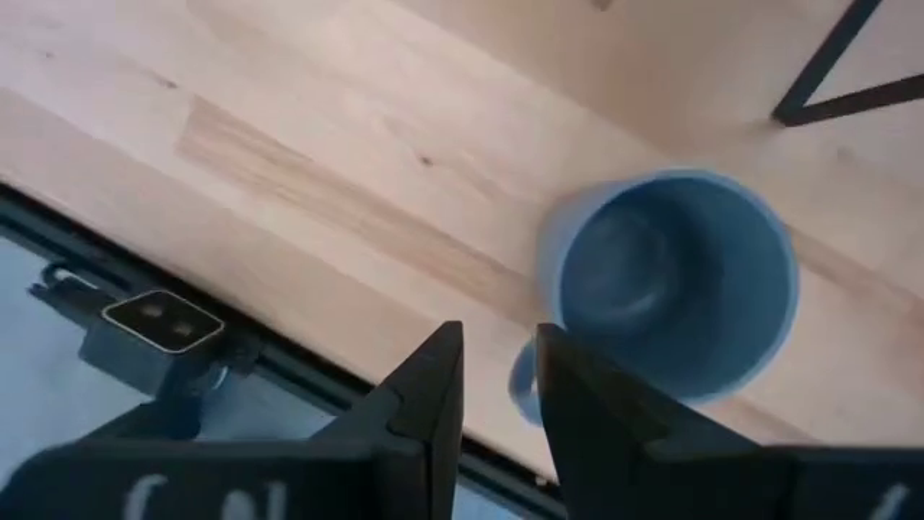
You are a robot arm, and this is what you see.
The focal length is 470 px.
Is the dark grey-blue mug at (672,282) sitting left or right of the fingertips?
right

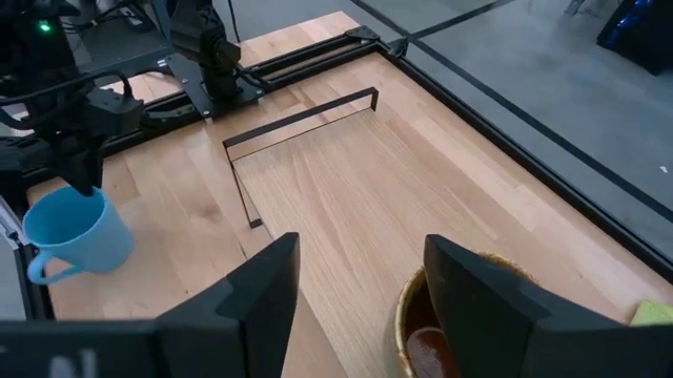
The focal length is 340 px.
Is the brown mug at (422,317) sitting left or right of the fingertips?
right

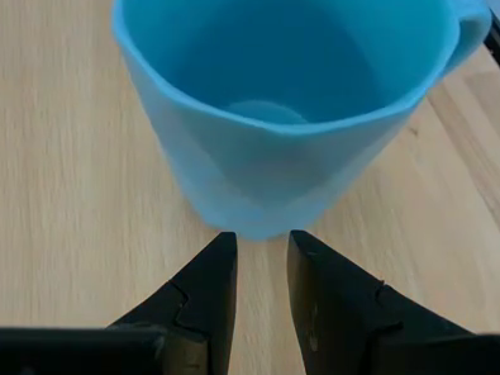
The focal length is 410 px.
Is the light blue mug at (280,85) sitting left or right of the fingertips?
right

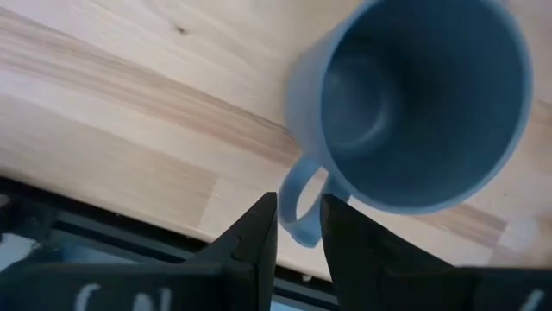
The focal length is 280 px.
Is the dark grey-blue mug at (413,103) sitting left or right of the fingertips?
right

